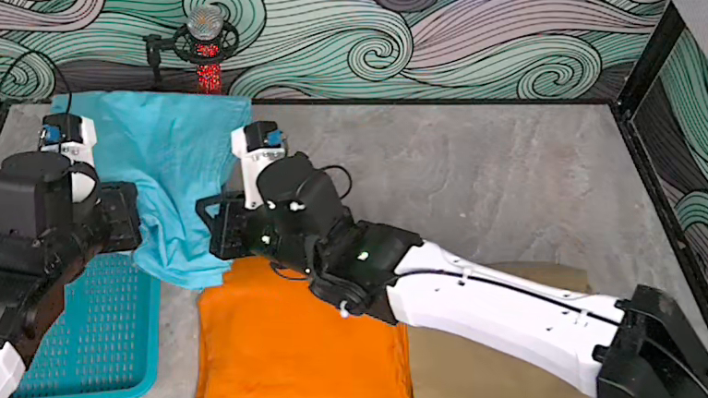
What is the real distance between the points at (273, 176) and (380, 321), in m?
0.165
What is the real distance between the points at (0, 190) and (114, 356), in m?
0.456
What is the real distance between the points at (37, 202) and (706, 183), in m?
1.013
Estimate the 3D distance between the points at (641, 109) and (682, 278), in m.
0.372
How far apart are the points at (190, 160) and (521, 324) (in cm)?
44.8
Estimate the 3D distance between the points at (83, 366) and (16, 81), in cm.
58.7
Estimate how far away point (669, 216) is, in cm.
113.7
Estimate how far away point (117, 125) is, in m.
0.871
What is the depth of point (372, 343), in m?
0.889
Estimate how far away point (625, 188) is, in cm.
111.6
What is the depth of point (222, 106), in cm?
88.3
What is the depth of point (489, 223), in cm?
106.6
